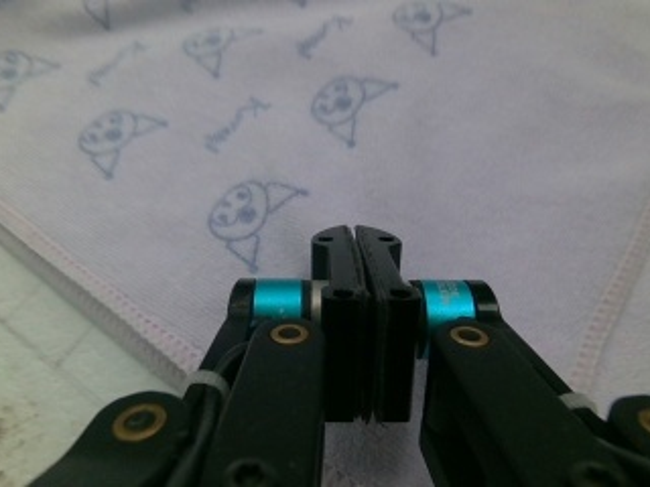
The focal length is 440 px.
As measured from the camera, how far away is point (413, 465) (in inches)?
3.43

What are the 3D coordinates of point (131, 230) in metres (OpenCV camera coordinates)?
(-0.062, -0.004, 0.137)

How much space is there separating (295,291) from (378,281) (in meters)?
0.016

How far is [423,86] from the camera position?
164mm

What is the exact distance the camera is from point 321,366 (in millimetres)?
64

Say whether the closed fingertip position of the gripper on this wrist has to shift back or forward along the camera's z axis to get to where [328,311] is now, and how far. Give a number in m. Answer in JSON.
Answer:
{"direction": "back", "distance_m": 0.036}

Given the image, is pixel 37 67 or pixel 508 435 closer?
pixel 508 435

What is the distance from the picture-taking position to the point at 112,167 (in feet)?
0.491

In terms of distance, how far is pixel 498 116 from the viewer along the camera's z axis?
156 millimetres

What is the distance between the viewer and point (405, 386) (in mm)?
79

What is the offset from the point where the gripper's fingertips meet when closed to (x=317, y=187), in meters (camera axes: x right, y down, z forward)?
(-0.008, -0.024, 0.020)

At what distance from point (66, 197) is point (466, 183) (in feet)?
0.433

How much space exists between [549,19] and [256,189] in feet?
0.467

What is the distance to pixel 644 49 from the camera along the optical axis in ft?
0.562

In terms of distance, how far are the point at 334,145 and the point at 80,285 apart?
0.090 m

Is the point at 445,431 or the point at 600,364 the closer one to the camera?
the point at 445,431

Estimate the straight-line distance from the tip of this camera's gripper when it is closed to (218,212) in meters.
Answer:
0.050

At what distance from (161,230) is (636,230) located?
0.144 m

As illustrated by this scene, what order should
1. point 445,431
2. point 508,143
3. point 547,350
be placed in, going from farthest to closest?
point 508,143
point 547,350
point 445,431

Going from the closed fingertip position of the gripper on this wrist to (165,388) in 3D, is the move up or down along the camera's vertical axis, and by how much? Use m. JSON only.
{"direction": "down", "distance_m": 0.029}

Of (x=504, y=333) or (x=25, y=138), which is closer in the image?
(x=504, y=333)

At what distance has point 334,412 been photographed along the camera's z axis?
0.267 feet

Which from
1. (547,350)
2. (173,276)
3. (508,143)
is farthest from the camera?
(508,143)

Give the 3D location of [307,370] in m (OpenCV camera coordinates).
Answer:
(-0.003, 0.018, 0.063)

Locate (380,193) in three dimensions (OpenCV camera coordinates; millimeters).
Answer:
(16, -15, 132)

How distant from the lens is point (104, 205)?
0.142 m

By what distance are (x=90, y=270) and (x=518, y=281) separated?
0.413 feet
